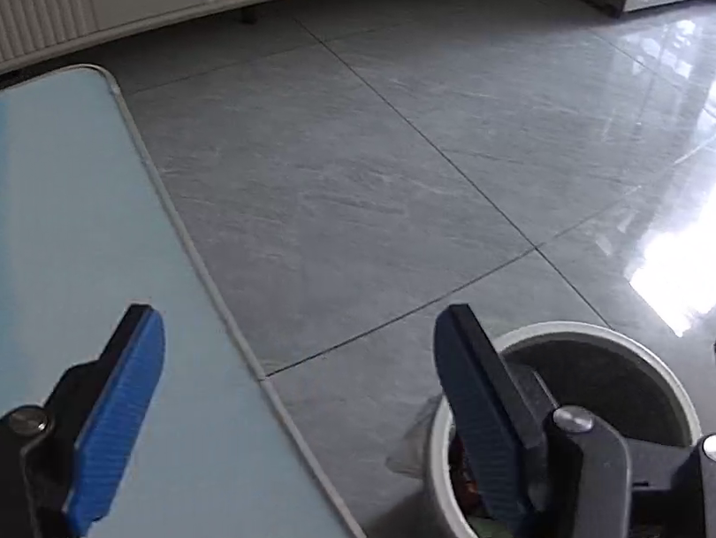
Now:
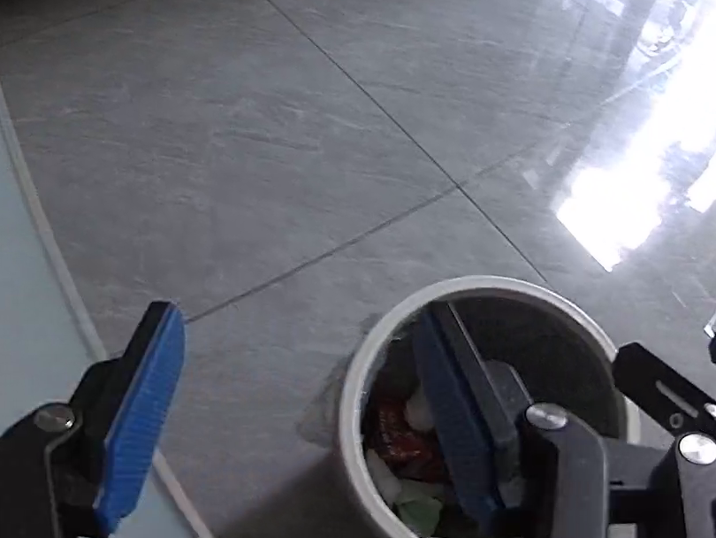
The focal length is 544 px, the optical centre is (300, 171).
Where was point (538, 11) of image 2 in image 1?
[610, 76]
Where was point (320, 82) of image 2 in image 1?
[405, 149]
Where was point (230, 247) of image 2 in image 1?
[320, 303]
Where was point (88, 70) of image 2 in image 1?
[182, 133]
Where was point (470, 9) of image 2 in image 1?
[545, 77]
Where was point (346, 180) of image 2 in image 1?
[430, 243]
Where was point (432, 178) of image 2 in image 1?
[512, 240]
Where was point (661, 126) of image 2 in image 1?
out of view
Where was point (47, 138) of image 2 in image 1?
hidden
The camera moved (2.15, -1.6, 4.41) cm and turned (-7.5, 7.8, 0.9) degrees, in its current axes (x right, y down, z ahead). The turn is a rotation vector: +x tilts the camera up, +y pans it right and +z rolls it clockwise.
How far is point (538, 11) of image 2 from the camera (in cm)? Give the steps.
In image 1: (610, 76)
Lens distortion: too large to triangulate
Depth by eye ≈ 129.4 cm
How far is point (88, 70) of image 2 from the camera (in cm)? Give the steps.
In image 1: (182, 133)
Lens distortion: too large to triangulate
Depth by eye ≈ 100.1 cm
